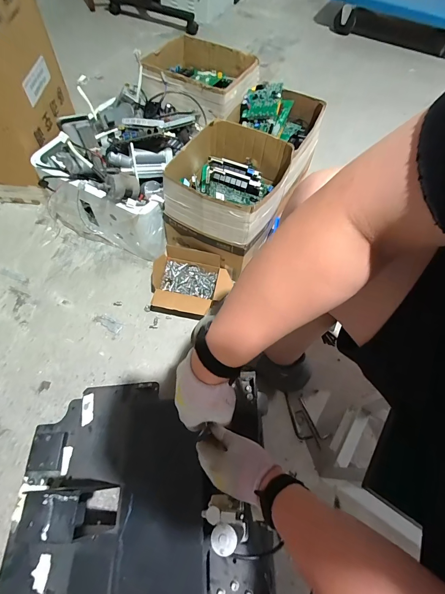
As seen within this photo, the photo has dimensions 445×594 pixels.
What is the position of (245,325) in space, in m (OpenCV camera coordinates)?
(0.023, 0.030, 0.314)

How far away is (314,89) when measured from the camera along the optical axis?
1.404 m

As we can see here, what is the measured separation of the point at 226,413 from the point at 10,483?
557 millimetres

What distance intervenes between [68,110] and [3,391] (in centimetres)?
88.6

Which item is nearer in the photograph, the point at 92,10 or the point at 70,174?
the point at 70,174

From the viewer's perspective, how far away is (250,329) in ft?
1.034

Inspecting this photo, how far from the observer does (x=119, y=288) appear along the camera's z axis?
0.877 m

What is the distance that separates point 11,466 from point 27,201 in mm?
780

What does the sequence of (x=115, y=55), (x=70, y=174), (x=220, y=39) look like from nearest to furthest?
(x=70, y=174) → (x=115, y=55) → (x=220, y=39)

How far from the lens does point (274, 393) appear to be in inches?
29.34

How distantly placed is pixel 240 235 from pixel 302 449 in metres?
0.515

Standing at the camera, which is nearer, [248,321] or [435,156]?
[435,156]

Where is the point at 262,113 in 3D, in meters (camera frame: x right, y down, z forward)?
(0.117, -0.535, 0.880)

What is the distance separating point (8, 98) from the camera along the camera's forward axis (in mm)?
760

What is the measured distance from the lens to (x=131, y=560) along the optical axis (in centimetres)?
49.1

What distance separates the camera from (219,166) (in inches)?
31.07

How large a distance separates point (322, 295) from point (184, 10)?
6.274 feet

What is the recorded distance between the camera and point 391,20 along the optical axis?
1.492 meters

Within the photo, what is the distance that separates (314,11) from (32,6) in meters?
1.609

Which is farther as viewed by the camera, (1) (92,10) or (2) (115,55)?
(1) (92,10)

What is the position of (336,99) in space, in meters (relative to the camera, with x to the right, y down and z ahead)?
(0.501, -0.867, 1.330)

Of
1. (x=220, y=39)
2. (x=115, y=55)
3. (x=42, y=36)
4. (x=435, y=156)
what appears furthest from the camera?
(x=220, y=39)

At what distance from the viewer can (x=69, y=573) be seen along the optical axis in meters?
0.512
